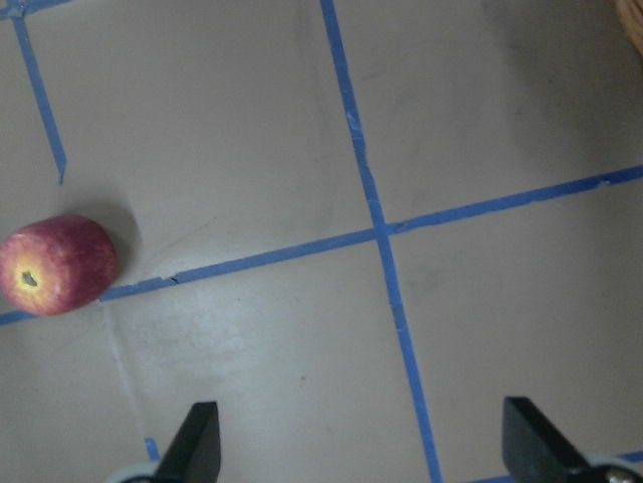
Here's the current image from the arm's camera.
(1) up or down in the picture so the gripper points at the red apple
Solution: The answer is up.
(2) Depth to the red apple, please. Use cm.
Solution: The depth is 33.3cm.
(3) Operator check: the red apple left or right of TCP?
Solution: Left for the red apple.
